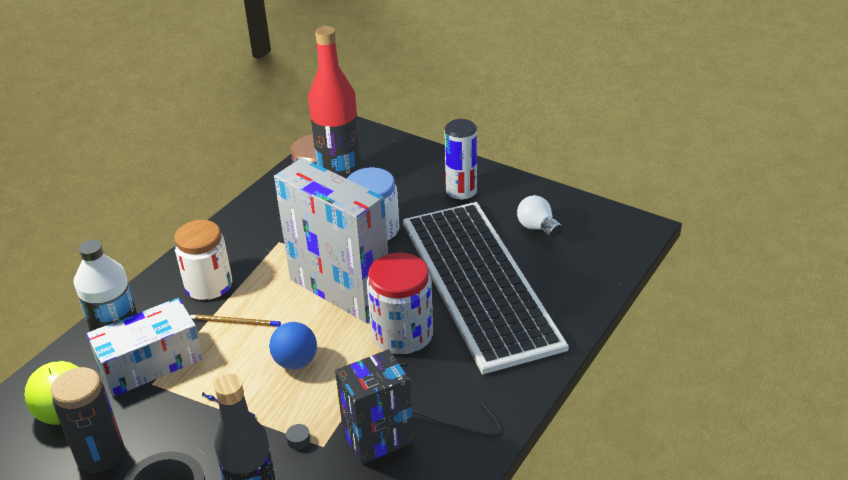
- Give the depth of the bottle located at column 333, row 111 relative to the camera.
[A] 2.44 m [B] 5.53 m [C] 1.62 m [D] 3.67 m
- C
- Tell me how far it is between the spot at pixel column 501, row 86 and the bottle located at column 333, row 111.
[A] 0.44 m [B] 1.87 m [C] 0.91 m [D] 3.82 m
- B
- Is the spot at pixel column 588, row 361 nearer the camera than the box located at column 375, row 405 is?
[A] Yes [B] No
- B
- Distance from camera: which is greater, the spot at pixel column 807, row 71 or the jar located at column 203, row 259?
[A] the spot at pixel column 807, row 71 [B] the jar located at column 203, row 259
- A
- Judging by depth only, is the spot at pixel column 405, row 342 nearer to the viewer than the spot at pixel column 451, row 183?
[A] No [B] Yes
- B
- Is the spot at pixel column 252, row 323 further back in the scene than the spot at pixel column 304, row 119?
[A] Yes [B] No
- B
- Kindly provide the distance between the box located at column 375, row 405 and the jar located at column 203, row 259.
[A] 0.40 m [B] 1.11 m [C] 0.24 m [D] 0.67 m
- A
